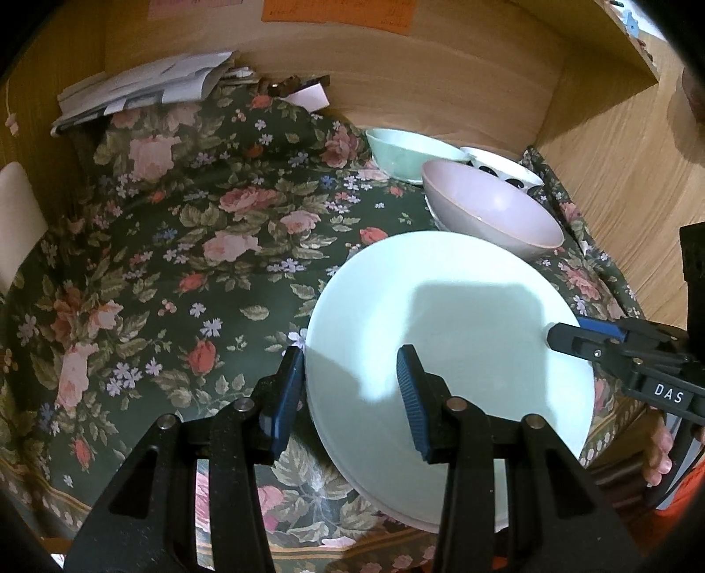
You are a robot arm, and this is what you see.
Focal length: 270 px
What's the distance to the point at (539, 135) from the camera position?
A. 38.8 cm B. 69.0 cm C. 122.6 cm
A
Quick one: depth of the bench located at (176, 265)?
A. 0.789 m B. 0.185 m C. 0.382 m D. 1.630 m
B
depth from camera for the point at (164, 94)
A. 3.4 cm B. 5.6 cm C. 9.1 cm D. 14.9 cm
D
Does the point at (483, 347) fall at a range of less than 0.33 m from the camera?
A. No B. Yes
B
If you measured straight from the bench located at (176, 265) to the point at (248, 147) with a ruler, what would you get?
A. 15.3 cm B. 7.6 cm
A
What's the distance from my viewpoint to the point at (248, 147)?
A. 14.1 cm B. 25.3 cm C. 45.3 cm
B
